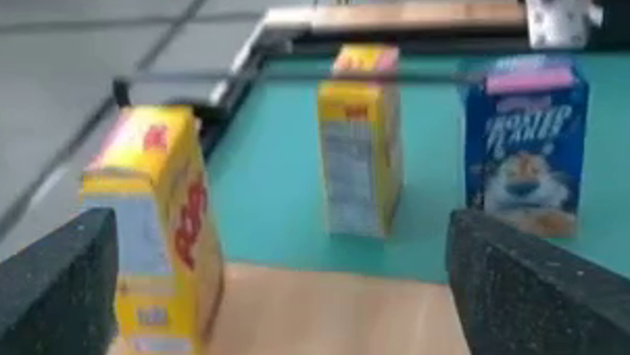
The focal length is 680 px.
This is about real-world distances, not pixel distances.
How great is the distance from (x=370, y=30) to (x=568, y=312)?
726 mm

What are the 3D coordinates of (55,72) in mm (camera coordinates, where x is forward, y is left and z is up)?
(2915, 1179, 475)

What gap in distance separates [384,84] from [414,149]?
149 millimetres

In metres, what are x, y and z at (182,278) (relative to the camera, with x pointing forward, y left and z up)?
(0.341, 0.068, -0.051)

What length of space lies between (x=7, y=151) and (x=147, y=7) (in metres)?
1.345

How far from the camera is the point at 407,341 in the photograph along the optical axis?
14.75 inches

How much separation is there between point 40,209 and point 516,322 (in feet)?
7.070

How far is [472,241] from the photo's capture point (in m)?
0.101

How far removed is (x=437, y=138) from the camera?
23.79 inches

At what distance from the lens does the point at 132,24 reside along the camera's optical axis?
10.777 feet

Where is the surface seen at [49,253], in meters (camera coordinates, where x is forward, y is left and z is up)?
(0.084, 0.034, -0.010)

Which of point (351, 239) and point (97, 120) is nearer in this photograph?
point (351, 239)

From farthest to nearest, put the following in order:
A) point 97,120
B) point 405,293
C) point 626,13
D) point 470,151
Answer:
point 97,120 → point 626,13 → point 470,151 → point 405,293

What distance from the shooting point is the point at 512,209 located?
1.567ft

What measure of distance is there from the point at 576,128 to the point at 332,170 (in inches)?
6.16

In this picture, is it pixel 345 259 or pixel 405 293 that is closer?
pixel 405 293

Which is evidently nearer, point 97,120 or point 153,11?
point 97,120

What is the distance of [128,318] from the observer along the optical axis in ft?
1.158

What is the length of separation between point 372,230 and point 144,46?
2.726m

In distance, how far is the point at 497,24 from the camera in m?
0.751

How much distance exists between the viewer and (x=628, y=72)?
2.154ft

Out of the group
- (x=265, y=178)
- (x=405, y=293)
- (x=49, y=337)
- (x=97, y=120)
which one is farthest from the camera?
(x=97, y=120)

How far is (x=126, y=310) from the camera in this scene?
1.143ft
